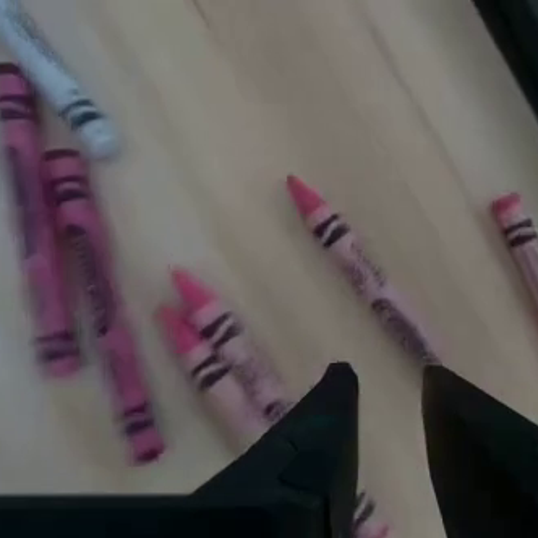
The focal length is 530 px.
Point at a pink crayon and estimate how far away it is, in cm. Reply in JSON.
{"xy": [55, 345], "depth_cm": 13.3}
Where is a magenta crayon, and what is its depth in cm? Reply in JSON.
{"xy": [81, 226], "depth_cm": 13.5}
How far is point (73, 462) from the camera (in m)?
0.137
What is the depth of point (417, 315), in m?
0.156
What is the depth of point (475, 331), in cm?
15.9
